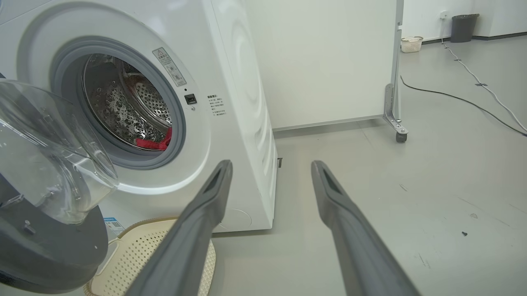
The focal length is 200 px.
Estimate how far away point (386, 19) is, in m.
0.756
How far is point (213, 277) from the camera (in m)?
0.543
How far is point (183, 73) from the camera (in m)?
0.395
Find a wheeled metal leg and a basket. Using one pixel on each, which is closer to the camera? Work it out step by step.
Wheeled metal leg: at (401, 135), depth ~ 85.4 cm
Basket: at (410, 42), depth ~ 205.4 cm
Depths: 85.4 < 205.4
Closer to the camera: wheeled metal leg
